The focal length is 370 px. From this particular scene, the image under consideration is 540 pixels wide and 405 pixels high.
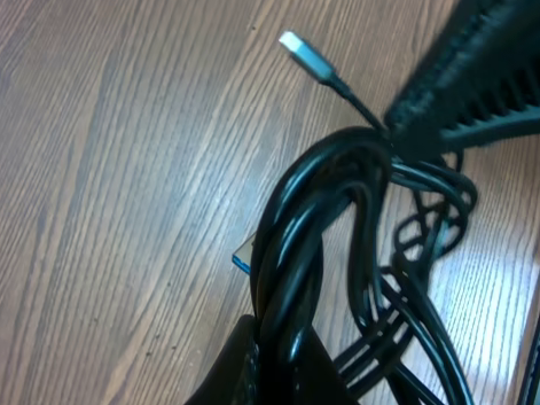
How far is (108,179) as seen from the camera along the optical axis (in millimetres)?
363

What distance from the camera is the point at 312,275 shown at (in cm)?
8.7

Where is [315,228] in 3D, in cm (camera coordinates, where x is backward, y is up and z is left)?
(-9.1, -0.6, -1.1)

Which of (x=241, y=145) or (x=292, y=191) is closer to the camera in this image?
(x=292, y=191)

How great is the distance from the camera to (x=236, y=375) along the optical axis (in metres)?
0.064

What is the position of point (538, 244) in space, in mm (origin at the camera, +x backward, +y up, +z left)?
(-361, -42, -269)

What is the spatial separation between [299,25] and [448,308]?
0.320m

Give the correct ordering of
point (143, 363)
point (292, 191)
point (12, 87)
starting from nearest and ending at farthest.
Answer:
point (292, 191) → point (143, 363) → point (12, 87)

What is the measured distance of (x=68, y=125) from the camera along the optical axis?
0.369 metres

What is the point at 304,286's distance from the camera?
8.5 centimetres

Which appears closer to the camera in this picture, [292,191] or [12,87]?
[292,191]

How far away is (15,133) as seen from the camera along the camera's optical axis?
367 millimetres

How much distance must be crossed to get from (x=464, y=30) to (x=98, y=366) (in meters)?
0.378

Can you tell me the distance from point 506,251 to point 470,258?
1.48 inches

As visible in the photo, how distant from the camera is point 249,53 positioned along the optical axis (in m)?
0.380

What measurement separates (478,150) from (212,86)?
0.277m

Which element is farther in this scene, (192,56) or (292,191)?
(192,56)

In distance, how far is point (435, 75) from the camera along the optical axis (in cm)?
11.0

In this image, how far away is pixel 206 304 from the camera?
1.152 ft

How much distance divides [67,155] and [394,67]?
33.9 cm

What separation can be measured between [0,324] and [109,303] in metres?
0.100

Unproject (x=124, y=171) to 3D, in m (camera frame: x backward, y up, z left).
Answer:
(-0.364, 0.030, 0.140)

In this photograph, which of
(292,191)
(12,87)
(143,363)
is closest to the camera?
(292,191)
